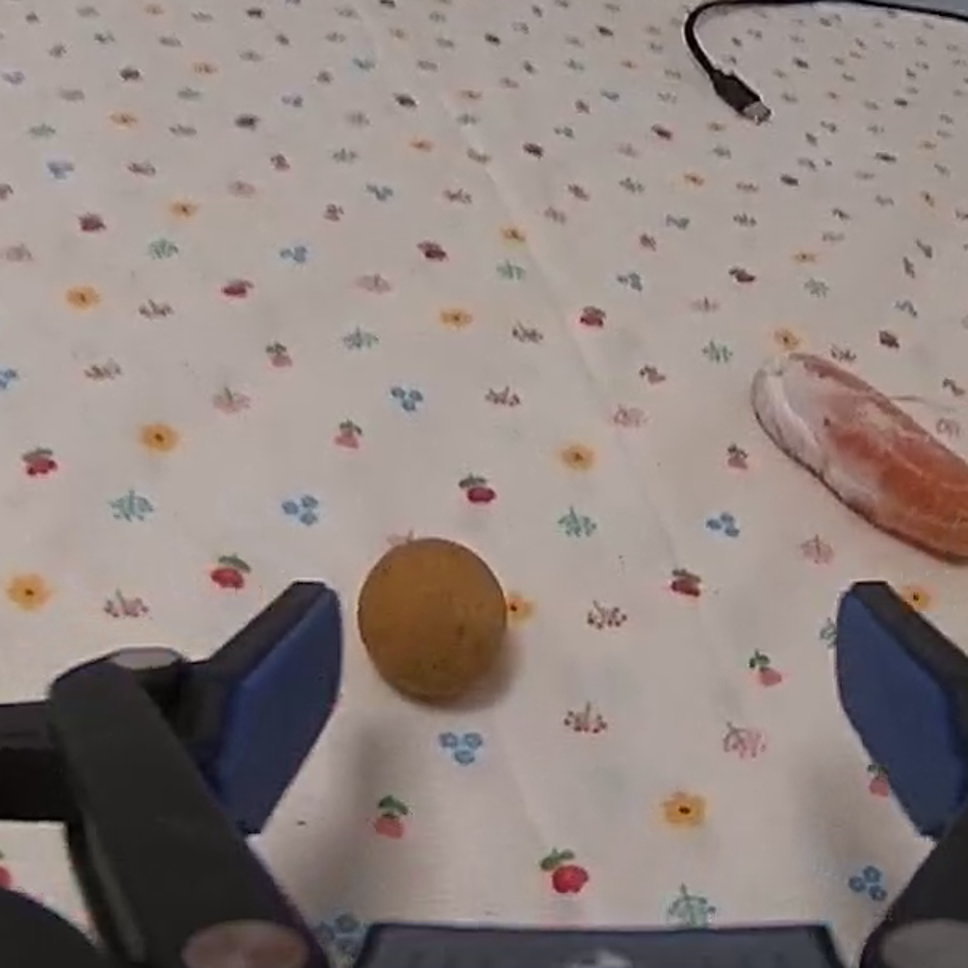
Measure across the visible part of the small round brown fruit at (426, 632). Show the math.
Actual size ≈ 2.6 cm
Endpoints: (381, 678), (490, 569)
Apparent size = sqrt((490 - 381)^2 + (678 - 569)^2) = 154 px
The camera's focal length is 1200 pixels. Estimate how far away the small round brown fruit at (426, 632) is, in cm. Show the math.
Depth = focal length * actual size / apparent size = 1200 * 2.6 / 154 = 20.3 cm
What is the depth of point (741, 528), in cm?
24.9
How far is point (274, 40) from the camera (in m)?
0.388
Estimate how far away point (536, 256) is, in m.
0.317
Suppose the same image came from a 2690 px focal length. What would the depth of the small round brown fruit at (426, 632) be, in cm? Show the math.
Depth = focal length * actual size / apparent size = 2690 * 2.6 / 154 = 45.4 cm
